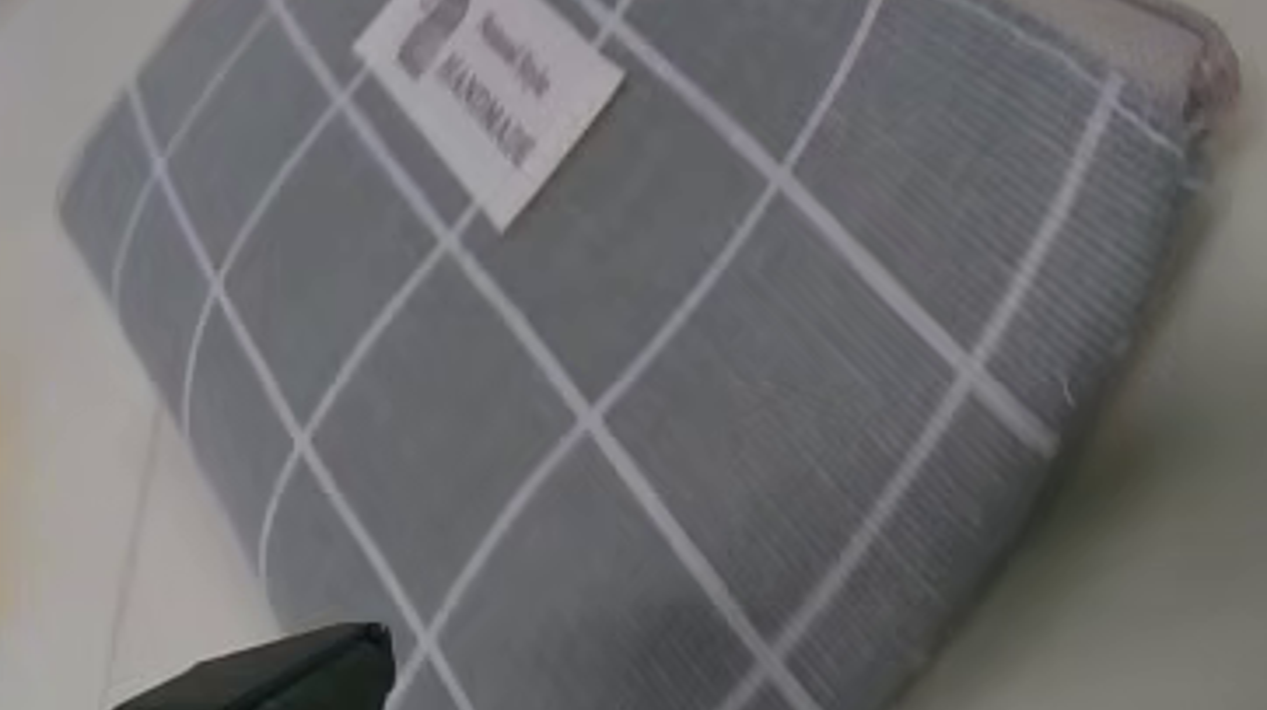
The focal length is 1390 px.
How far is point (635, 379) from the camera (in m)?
0.146
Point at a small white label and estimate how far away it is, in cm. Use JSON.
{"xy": [474, 57], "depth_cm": 18.1}
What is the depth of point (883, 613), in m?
0.122
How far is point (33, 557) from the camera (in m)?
0.326
